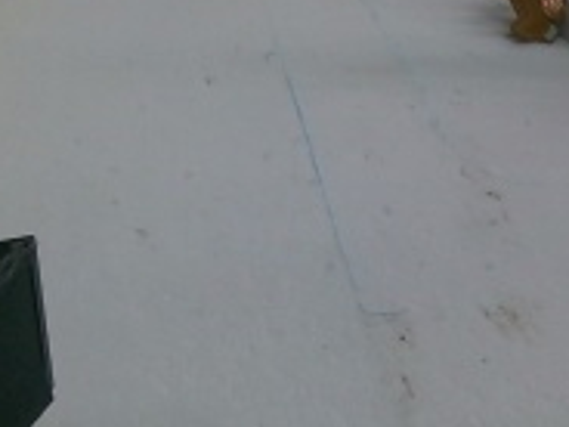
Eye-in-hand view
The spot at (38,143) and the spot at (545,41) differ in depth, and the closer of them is the spot at (38,143).
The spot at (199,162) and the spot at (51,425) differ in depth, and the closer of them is the spot at (51,425).
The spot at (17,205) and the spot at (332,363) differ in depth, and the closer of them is the spot at (332,363).
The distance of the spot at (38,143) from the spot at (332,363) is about 5 inches.
